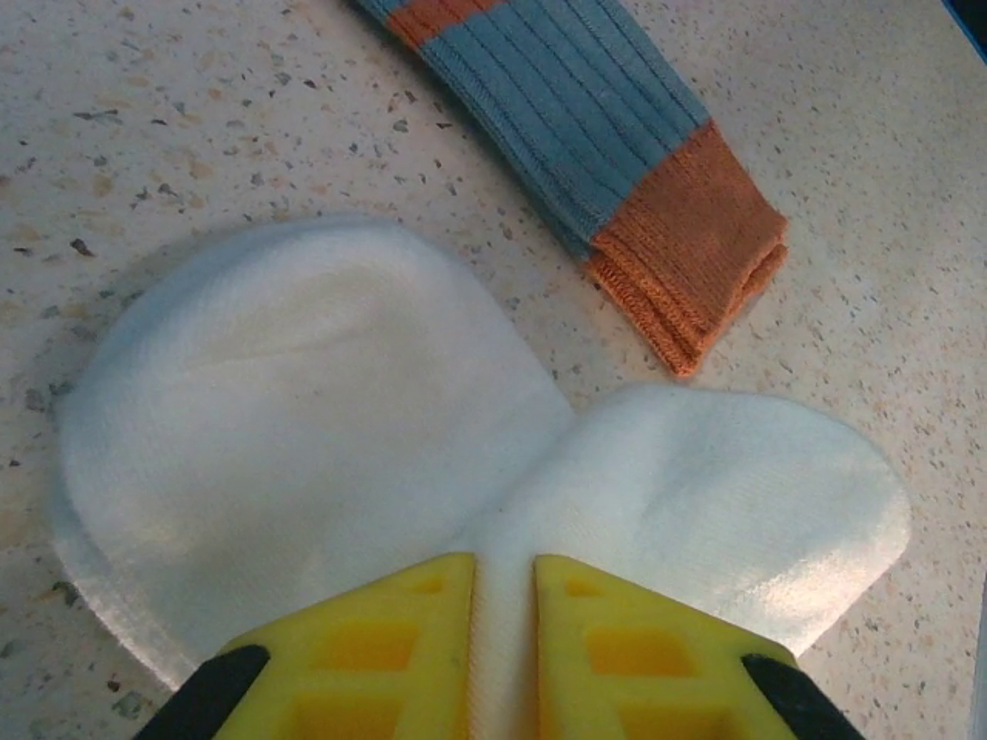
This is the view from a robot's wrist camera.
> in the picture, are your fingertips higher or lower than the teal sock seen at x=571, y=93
lower
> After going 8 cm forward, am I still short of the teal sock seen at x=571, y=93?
yep
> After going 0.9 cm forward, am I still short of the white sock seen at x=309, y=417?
yep
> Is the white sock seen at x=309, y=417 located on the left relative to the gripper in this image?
yep
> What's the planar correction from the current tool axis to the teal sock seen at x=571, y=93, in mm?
right: 17 mm / up: 66 mm
